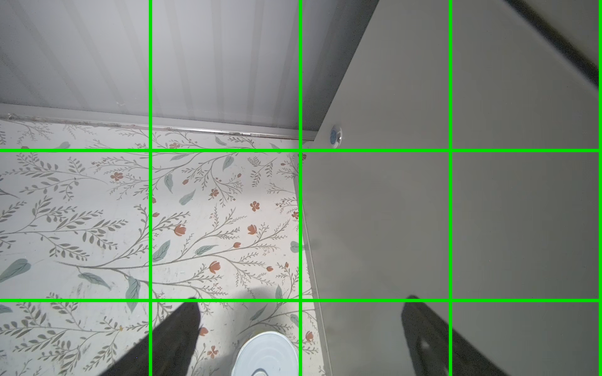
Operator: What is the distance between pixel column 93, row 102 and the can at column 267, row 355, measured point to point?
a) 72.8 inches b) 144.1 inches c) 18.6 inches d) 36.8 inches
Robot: c
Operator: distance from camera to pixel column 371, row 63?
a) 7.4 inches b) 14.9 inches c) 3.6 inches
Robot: a
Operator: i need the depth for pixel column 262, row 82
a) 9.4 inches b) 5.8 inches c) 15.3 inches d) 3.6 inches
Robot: c
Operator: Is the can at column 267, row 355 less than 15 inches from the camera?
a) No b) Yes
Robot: b
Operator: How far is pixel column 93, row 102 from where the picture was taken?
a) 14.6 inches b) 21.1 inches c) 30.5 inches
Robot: a
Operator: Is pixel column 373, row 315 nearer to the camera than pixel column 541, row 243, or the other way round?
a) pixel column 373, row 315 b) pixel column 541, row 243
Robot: b
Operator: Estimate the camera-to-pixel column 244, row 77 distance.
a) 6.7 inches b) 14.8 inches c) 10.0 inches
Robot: b
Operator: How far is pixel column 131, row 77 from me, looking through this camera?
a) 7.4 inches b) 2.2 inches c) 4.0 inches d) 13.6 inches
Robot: d
